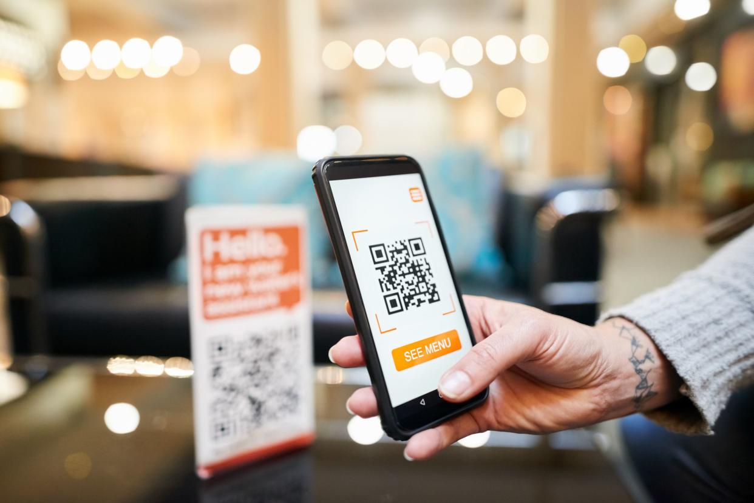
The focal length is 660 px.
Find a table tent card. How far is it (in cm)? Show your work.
Position in the image: (249, 332)
Endpoints: (247, 205), (249, 461)
Size in the image = sqrt((249 - 247)^2 + (461 - 205)^2) = 256 px
True size ≈ 17.7 cm
Depth = focal length * true size / size in the image = 660 * 17.7 / 256 = 45.6 cm
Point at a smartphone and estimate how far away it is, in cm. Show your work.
Position in the image: (397, 284)
Endpoints: (363, 158), (431, 427)
Size in the image = sqrt((431 - 363)^2 + (427 - 158)^2) = 277 px
True size ≈ 14.8 cm
Depth = focal length * true size / size in the image = 660 * 14.8 / 277 = 35.3 cm
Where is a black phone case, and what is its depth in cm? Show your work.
Position in the image: (357, 295)
Endpoints: (343, 158), (413, 434)
Size in the image = sqrt((413 - 343)^2 + (434 - 158)^2) = 285 px
True size ≈ 14.5 cm
Depth = focal length * true size / size in the image = 660 * 14.5 / 285 = 33.6 cm
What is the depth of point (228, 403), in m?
0.450
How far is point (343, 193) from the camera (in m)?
0.344
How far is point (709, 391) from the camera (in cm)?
38.9
